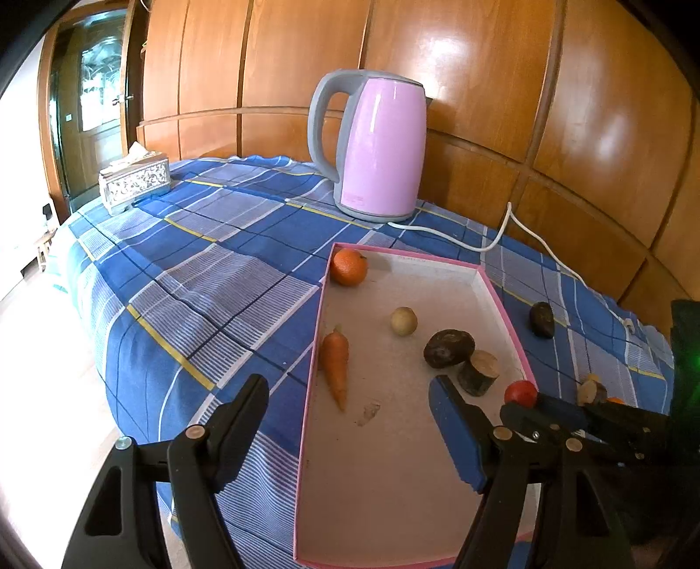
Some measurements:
the pink kettle at column 376, row 145 distance to camera - 0.346 meters
the tissue box at column 134, row 184 distance to camera - 0.402 meters
the surface at column 473, row 258 distance to camera - 0.386 meters
the surface at column 184, row 329 distance to camera - 0.222 meters
the surface at column 250, row 392 distance to camera - 0.094 meters
the surface at column 474, row 361 distance to camera - 0.205 meters
the surface at column 348, row 511 depth from viewpoint - 0.135 meters
